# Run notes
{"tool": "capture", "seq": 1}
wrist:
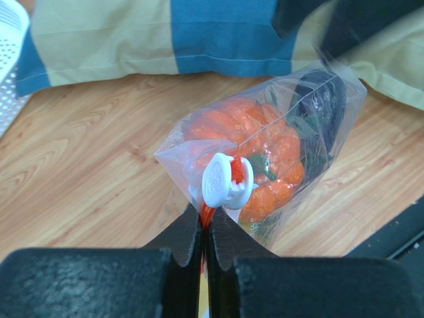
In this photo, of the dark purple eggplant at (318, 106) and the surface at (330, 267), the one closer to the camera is the surface at (330, 267).
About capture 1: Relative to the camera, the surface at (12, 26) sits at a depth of 50.4cm.
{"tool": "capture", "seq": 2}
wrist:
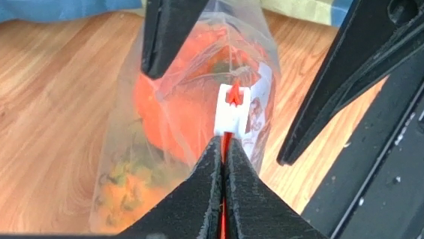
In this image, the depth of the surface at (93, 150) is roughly 44.0cm.
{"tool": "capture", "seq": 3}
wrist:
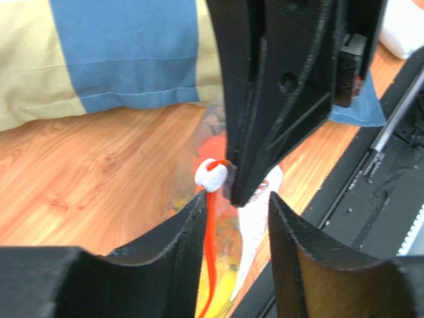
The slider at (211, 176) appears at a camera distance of 14.6cm.
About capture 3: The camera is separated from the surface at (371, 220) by 42.9cm.
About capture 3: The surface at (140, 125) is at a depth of 45.9cm.
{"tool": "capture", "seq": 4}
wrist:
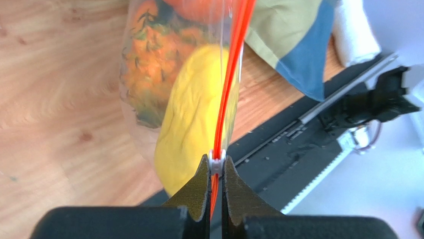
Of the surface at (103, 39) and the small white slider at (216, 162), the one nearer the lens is the small white slider at (216, 162).
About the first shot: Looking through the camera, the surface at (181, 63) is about 39.1cm away.
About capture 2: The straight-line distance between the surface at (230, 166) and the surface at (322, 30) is 40.7cm.
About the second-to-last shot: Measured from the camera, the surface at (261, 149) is 13.9cm away.
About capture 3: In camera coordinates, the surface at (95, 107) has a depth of 40.3cm.
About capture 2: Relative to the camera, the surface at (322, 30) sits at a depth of 50.0cm.
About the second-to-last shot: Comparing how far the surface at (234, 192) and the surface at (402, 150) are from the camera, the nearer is the surface at (234, 192).
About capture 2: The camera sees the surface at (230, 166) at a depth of 12.2cm.
